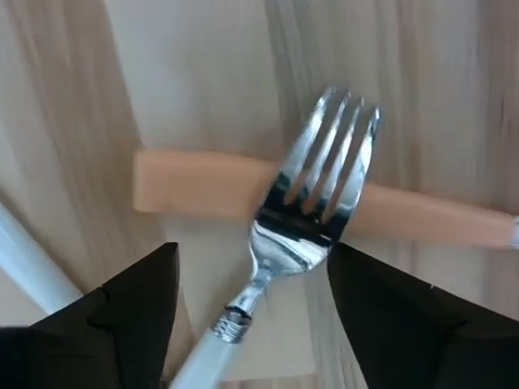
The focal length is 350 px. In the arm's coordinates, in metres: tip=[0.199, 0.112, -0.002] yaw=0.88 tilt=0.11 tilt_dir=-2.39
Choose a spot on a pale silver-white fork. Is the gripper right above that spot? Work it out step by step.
Pale silver-white fork: at (303, 215)
Spot straight below the gripper: (254, 258)
Offset right in the image ≈ 0.013 m
Offset up in the image ≈ 0.019 m
Image right, in the arm's axes = (cos(yaw), sin(yaw)) = (cos(0.88), sin(0.88)) = (0.637, 0.771)
Image up, in the arm's axes = (-sin(yaw), cos(yaw)) = (-0.771, 0.637)
Move = offset right · image right + offset up · image up = 0.013 · (0.637, 0.771) + 0.019 · (-0.771, 0.637) = (-0.006, 0.022) m
New position = tip + move = (0.199, 0.112) + (-0.006, 0.022) = (0.193, 0.134) m
Distance to move = √((-0.006)² + 0.022²) = 0.023 m
Lined up (within 0.02 m)? 0.023 ≥ 0.02, so no
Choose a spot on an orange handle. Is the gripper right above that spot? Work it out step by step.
Orange handle: at (202, 184)
Spot straight below the gripper: (254, 258)
Offset right in the image ≈ -0.014 m
Offset up in the image ≈ 0.026 m
Image right, in the arm's axes = (cos(yaw), sin(yaw)) = (cos(0.88), sin(0.88)) = (0.637, 0.771)
Image up, in the arm's axes = (-sin(yaw), cos(yaw)) = (-0.771, 0.637)
Move = offset right · image right + offset up · image up = -0.014 · (0.637, 0.771) + 0.026 · (-0.771, 0.637) = (-0.029, 0.006) m
New position = tip + move = (0.199, 0.112) + (-0.029, 0.006) = (0.170, 0.118) m
Distance to move = √((-0.029)² + 0.006²) = 0.030 m
Lined up (within 0.02 m)? 0.030 ≥ 0.02, so no
